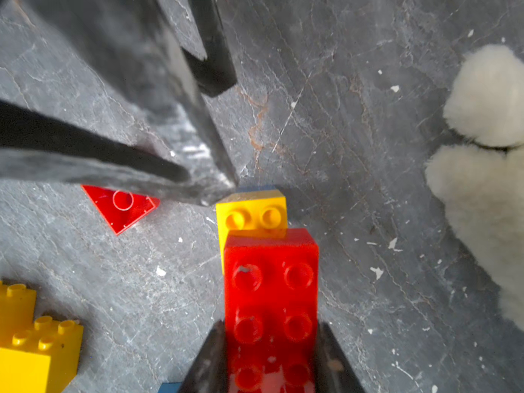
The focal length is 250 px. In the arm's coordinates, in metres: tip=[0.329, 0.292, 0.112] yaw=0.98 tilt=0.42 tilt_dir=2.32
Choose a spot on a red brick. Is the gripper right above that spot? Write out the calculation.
Red brick: pixel (270, 276)
Where the gripper would land: (277, 334)
Offset right in the image ≈ -0.003 m
Offset up in the image ≈ 0.026 m
Image right, in the arm's axes = (cos(yaw), sin(yaw)) = (cos(0.98), sin(0.98)) = (0.557, 0.830)
Image up, in the arm's axes = (-sin(yaw), cos(yaw)) = (-0.830, 0.557)
Move = offset right × image right + offset up × image up = -0.003 × (0.557, 0.830) + 0.026 × (-0.830, 0.557) = (-0.023, 0.012) m
New position = tip + move = (0.329, 0.292) + (-0.023, 0.012) = (0.306, 0.304) m
Distance to move = √((-0.023)² + 0.012²) = 0.026 m
Lined up (within 0.02 m)? 0.026 ≥ 0.02, so no
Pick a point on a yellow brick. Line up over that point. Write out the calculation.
Yellow brick: pixel (252, 214)
Where the gripper would land: (277, 334)
Offset right in the image ≈ -0.009 m
Offset up in the image ≈ 0.041 m
Image right, in the arm's axes = (cos(yaw), sin(yaw)) = (cos(0.98), sin(0.98)) = (0.557, 0.830)
Image up, in the arm's axes = (-sin(yaw), cos(yaw)) = (-0.830, 0.557)
Move = offset right × image right + offset up × image up = -0.009 × (0.557, 0.830) + 0.041 × (-0.830, 0.557) = (-0.039, 0.015) m
New position = tip + move = (0.329, 0.292) + (-0.039, 0.015) = (0.290, 0.307) m
Distance to move = √((-0.039)² + 0.015²) = 0.042 m
Lined up already (within 0.02 m)? 0.042 ≥ 0.02, so no
